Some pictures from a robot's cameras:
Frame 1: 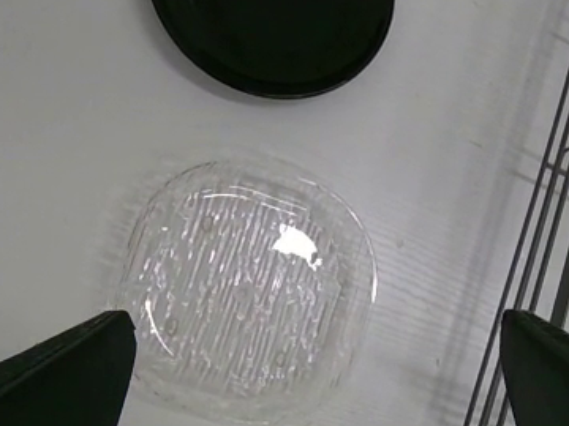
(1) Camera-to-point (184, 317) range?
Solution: About 35.4 centimetres.
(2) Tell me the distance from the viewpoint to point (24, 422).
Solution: It's 10.1 centimetres away.
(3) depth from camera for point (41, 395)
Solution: It's roughly 10.7 centimetres from the lens.
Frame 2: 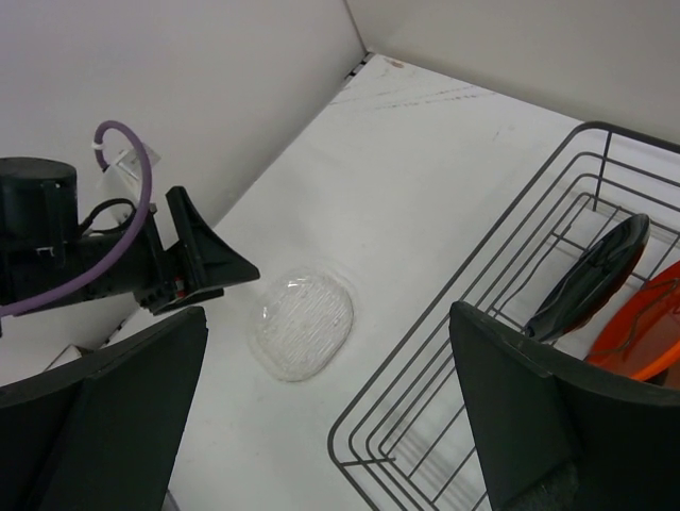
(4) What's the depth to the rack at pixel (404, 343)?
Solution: The rack at pixel (404, 343) sits about 48.8 centimetres away.
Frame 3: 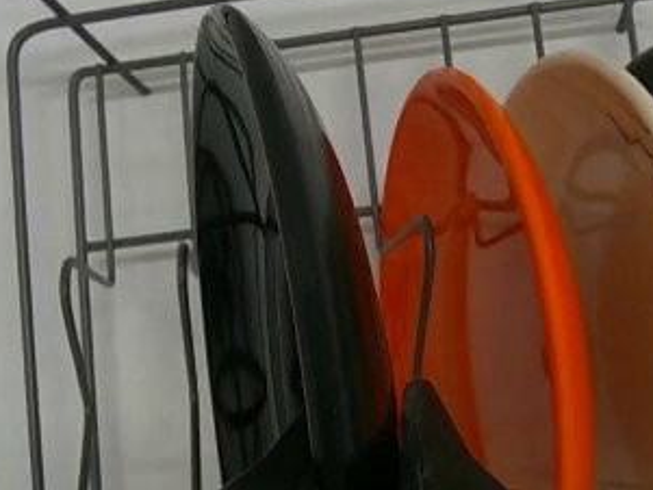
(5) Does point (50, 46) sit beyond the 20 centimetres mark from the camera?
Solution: Yep
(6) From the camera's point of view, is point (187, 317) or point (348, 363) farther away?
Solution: Point (187, 317), by depth.
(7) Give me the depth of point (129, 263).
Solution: The depth is 31.8 centimetres.
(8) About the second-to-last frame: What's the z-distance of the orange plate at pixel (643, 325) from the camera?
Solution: Maybe 37.6 centimetres.
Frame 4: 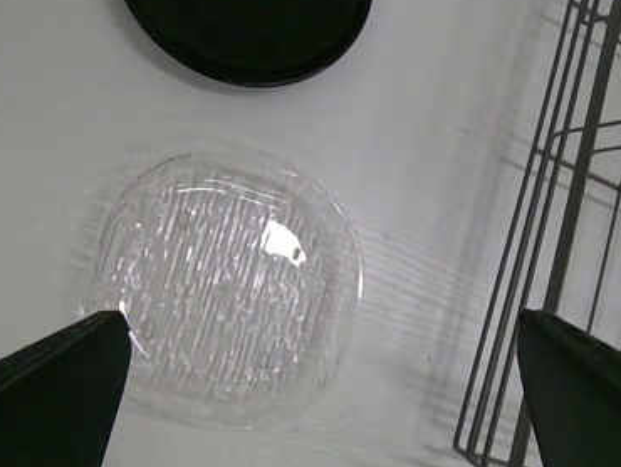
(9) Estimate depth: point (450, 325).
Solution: Roughly 40.3 centimetres.
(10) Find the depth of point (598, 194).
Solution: The depth is 44.0 centimetres.
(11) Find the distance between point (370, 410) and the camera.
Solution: About 38.3 centimetres.
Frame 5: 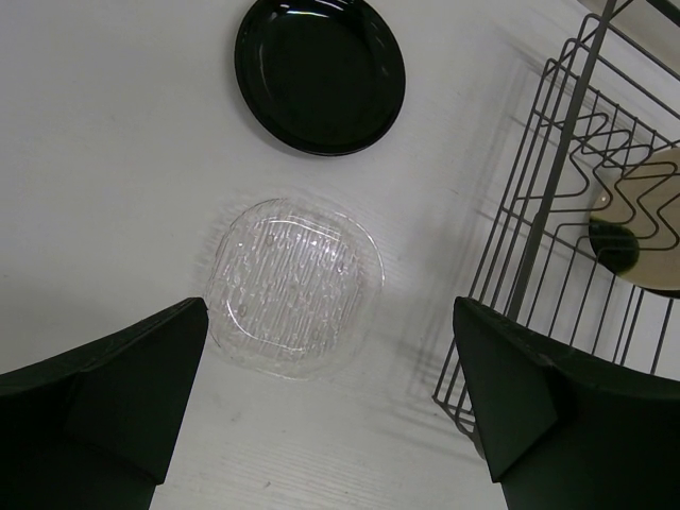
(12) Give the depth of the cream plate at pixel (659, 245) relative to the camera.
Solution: 39.6 centimetres.
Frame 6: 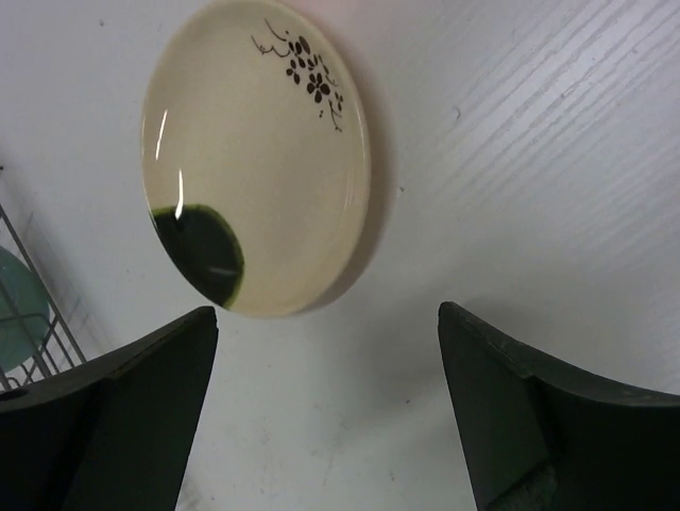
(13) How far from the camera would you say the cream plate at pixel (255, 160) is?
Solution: The cream plate at pixel (255, 160) sits about 21.3 centimetres away.
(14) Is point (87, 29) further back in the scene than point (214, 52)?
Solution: Yep
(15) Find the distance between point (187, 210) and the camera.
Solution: About 24.4 centimetres from the camera.
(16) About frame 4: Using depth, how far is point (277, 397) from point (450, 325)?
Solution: That's roughly 11.6 centimetres.
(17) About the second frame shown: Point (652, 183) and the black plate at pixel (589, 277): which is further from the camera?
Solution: I think point (652, 183).
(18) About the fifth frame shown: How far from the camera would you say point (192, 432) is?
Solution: It's about 32.7 centimetres away.
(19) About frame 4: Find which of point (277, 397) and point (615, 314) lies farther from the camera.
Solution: It's point (615, 314).
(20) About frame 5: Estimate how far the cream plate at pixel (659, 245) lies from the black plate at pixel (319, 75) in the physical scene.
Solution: They're about 35.8 centimetres apart.
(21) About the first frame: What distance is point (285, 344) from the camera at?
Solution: Estimated at 36.4 centimetres.
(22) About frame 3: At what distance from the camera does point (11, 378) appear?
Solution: I'd estimate 32.0 centimetres.
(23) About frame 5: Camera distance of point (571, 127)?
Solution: It's 32.1 centimetres away.
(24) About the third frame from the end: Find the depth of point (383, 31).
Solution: It's roughly 41.3 centimetres from the lens.
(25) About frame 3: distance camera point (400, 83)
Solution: I'd estimate 30.6 centimetres.
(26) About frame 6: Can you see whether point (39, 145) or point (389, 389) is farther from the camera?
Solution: Point (39, 145), by depth.
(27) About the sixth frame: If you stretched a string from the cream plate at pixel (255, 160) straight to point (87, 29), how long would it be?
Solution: Somewhere around 16.6 centimetres.
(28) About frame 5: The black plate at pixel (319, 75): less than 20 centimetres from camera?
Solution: Nope
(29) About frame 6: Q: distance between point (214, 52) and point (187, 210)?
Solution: I get 8.7 centimetres.
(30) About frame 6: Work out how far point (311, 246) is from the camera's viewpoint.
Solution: I'd say 20.2 centimetres.
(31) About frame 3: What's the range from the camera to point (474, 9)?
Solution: Around 30.4 centimetres.
